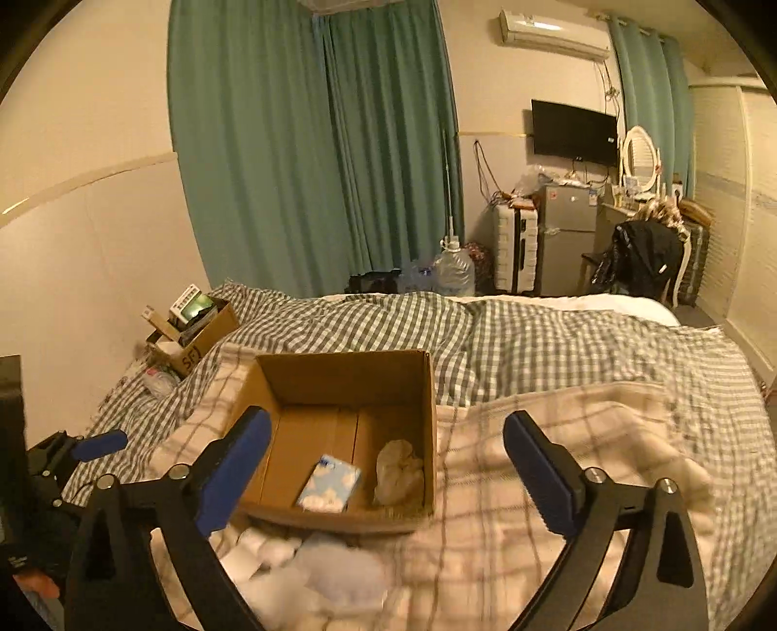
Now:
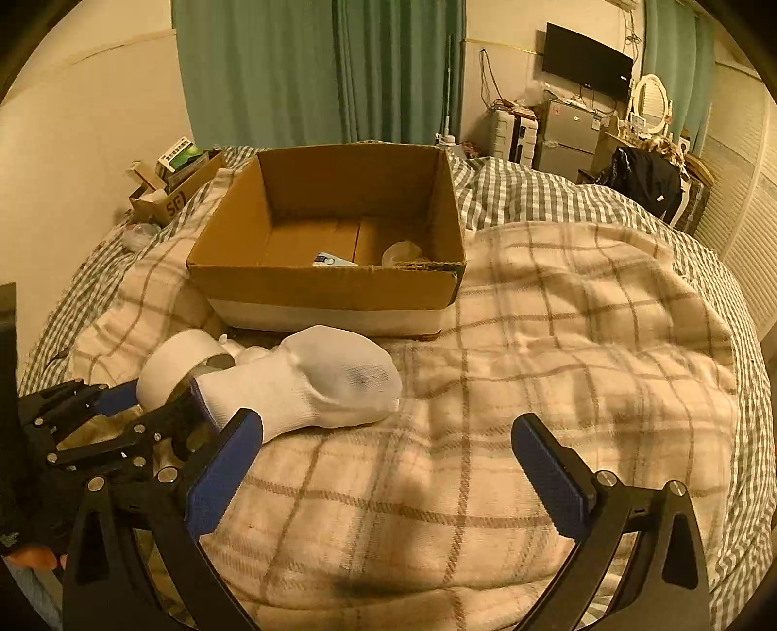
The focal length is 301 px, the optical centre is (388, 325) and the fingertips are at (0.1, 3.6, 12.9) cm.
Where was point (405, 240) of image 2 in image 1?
[398, 438]
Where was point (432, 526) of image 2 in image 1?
out of view
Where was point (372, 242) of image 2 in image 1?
[370, 434]
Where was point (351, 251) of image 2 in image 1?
[351, 447]
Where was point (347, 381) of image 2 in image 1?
[345, 597]
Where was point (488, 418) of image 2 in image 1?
[449, 614]
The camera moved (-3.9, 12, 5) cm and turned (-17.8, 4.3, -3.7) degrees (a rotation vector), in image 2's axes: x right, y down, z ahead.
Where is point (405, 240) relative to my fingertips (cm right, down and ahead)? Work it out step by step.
In image 1: (398, 438)
Lens distortion: too large to triangulate
Estimated depth ≈ 34.9 cm
Right of the camera ≈ 2.0 cm
Down from the camera ≈ -10.2 cm
From the fingertips = (right, down, depth) - fingertips = (2.0, -10.2, 34.9) - (0.1, 3.6, 12.9) = (1.9, -13.8, 22.0) cm
Between the fingers? no
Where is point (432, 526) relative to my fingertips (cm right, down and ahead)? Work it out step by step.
In image 1: out of view, so can't triangulate
Estimated depth ≈ 12.2 cm
Right of the camera ≈ 2.1 cm
Down from the camera ≈ 9.8 cm
From the fingertips = (right, down, depth) - fingertips = (2.1, 9.8, 12.2) - (0.1, 3.6, 12.9) = (2.0, 6.2, -0.7) cm
Between the fingers? no
